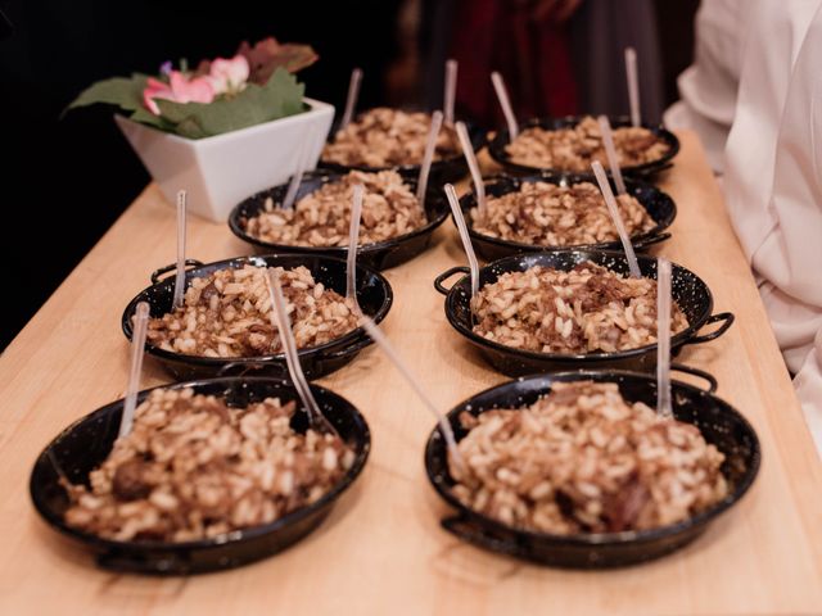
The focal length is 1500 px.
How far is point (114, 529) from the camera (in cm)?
53.4
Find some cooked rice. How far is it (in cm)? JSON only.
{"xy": [204, 471], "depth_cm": 53.7}
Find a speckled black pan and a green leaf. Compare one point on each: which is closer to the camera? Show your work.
Speckled black pan: pixel (199, 552), depth ≈ 52.0 cm
Green leaf: pixel (236, 108), depth ≈ 79.8 cm
Compare the depths: 52.0 < 79.8
Closer: speckled black pan
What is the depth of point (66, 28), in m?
0.943
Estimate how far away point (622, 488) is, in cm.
52.3
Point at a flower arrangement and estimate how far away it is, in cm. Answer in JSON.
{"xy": [212, 91], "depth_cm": 81.1}
